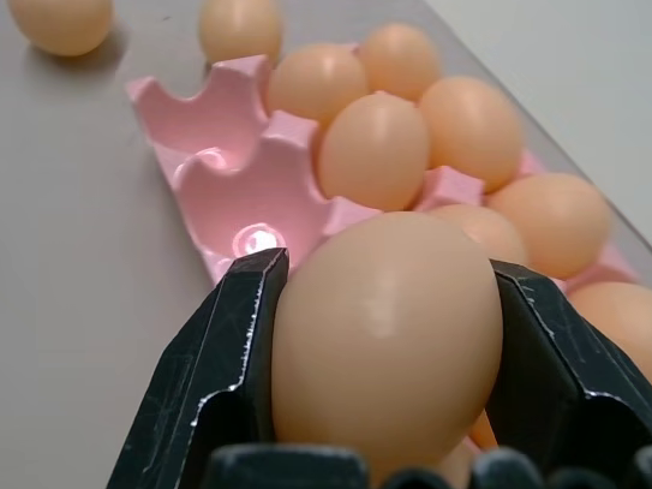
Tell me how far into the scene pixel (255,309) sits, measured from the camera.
71 millimetres.
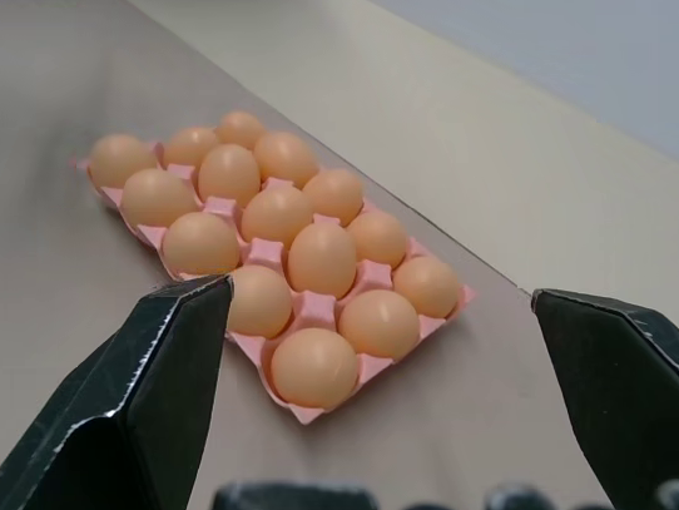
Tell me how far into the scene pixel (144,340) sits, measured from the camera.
67 millimetres.
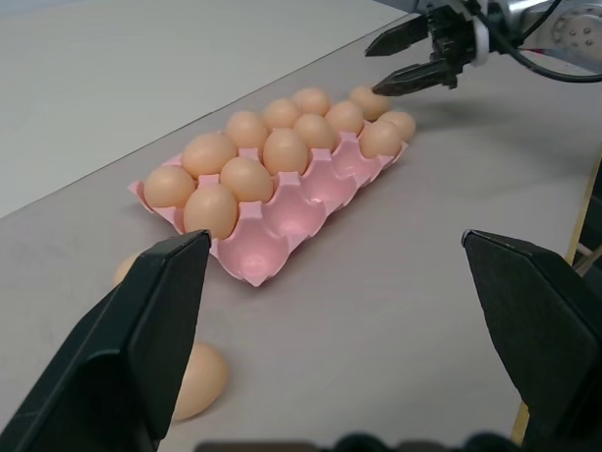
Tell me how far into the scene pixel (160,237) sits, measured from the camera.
291 millimetres.
